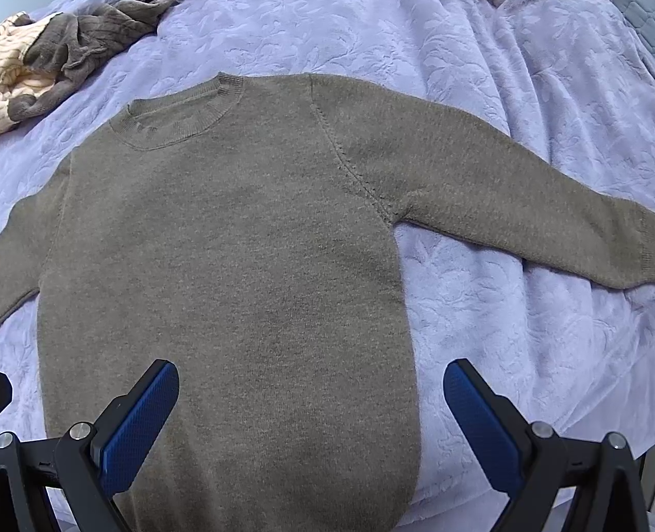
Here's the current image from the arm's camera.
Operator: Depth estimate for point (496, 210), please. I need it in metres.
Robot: 0.274 m.
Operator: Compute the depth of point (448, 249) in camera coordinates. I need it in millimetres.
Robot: 284 mm.
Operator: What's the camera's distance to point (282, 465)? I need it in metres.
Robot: 0.225 m.
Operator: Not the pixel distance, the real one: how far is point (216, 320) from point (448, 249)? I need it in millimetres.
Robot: 222 mm.
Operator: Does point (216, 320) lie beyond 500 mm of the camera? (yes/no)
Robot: No.
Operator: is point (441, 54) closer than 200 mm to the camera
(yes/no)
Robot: No.
